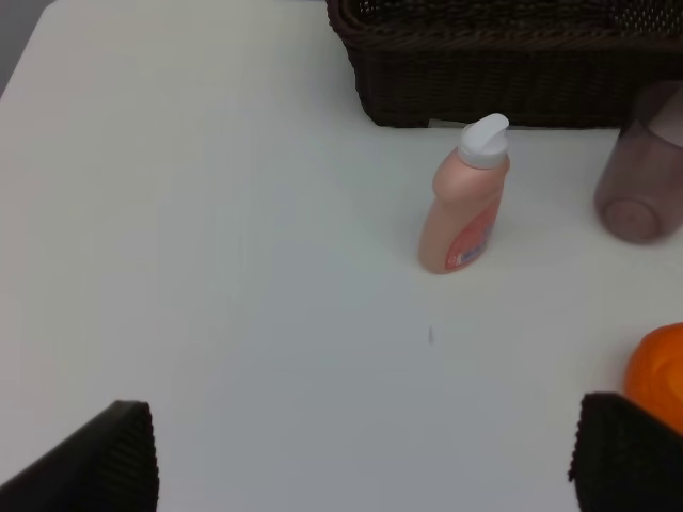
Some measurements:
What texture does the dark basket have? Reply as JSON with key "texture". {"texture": "woven"}
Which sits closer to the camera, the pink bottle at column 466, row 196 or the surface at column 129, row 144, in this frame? pink bottle at column 466, row 196
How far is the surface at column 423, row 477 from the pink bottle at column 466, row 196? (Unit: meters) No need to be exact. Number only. 0.17
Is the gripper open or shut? Open
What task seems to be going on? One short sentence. A gripper seems to be getting ready to pick up something from the white table.
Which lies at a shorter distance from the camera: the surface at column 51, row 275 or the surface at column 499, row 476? surface at column 499, row 476
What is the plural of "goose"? Geese
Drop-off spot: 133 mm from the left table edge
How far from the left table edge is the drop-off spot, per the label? 133 mm
